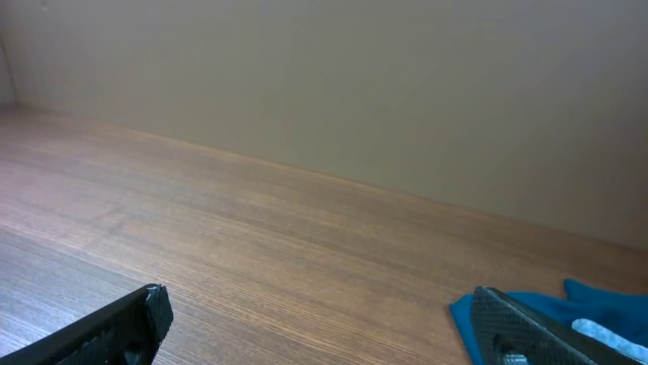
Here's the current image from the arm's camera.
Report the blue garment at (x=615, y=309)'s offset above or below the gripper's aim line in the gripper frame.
down 21.5 centimeters
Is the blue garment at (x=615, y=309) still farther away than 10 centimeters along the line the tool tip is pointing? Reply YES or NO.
YES
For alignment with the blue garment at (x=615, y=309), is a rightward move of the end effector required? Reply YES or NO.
YES
